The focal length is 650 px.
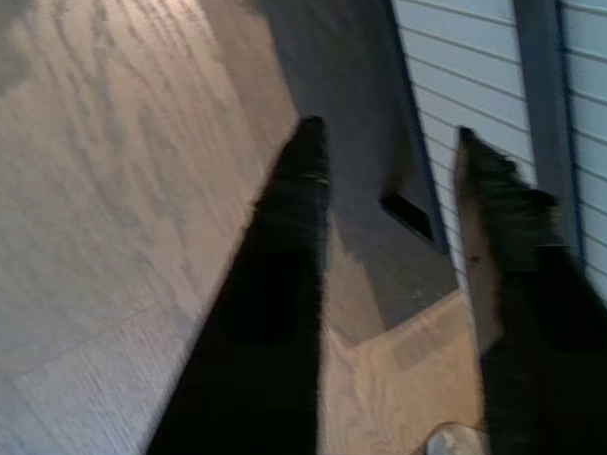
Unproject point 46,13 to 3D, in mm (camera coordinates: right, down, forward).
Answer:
(-169, -142, 423)

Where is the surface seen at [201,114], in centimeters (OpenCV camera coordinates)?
(-7.8, -8.8, 49.9)

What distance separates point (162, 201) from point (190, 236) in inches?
1.63

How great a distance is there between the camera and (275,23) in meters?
0.490

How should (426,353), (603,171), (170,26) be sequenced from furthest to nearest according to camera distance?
1. (426,353)
2. (170,26)
3. (603,171)

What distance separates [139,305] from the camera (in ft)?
1.803

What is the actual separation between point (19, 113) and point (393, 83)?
0.983ft

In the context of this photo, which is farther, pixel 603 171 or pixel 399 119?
pixel 399 119

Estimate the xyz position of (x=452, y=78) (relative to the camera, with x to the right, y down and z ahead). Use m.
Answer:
(0.090, -0.090, 0.378)

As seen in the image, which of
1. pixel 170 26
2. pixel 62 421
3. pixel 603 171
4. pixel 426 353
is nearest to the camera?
pixel 603 171

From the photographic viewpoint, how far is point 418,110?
0.441 meters

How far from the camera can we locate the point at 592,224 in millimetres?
324

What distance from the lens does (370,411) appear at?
2.395 ft

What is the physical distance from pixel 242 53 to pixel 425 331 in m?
0.383

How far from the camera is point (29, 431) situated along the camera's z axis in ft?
1.820

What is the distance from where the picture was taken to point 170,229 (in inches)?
20.93

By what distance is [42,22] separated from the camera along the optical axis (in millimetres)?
425

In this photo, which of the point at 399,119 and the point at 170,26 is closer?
the point at 170,26

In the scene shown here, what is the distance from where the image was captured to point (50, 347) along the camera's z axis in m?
0.531

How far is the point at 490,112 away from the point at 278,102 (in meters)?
0.209

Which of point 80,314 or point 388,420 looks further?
point 388,420

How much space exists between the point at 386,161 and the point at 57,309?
306 mm

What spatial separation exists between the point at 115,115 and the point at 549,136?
0.308 meters
